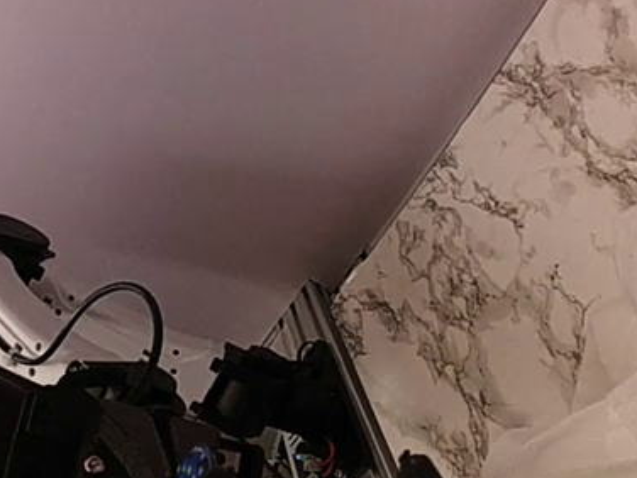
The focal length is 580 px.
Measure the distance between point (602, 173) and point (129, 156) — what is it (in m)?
0.504

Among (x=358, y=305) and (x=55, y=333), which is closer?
(x=55, y=333)

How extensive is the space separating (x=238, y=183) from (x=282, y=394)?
10.77 inches

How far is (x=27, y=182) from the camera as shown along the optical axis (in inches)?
25.14

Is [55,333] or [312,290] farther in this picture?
[312,290]

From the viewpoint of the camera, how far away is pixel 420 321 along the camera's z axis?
565mm

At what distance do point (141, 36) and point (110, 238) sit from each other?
0.830 feet

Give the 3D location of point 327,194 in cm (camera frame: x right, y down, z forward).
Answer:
(1.2, -5.6, 73.2)

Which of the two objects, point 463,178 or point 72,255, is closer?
point 463,178

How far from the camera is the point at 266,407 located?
53.1 centimetres

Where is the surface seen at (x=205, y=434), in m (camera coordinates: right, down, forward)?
(-0.040, 0.070, 0.198)

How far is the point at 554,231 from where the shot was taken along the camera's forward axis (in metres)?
0.466

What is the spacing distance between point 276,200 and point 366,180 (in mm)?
116

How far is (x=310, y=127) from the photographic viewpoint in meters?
0.687

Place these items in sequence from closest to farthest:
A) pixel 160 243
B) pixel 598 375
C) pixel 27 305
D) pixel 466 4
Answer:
pixel 598 375
pixel 27 305
pixel 466 4
pixel 160 243

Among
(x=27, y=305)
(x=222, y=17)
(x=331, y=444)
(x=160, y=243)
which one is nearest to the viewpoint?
(x=27, y=305)

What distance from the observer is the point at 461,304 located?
0.527 metres

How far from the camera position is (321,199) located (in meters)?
0.734

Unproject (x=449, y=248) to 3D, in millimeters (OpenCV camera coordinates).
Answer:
(131, 10, 574)

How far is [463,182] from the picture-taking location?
1.977 feet

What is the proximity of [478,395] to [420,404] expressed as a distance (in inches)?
2.63

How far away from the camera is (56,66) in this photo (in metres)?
0.585

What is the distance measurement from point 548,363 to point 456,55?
16.42 inches
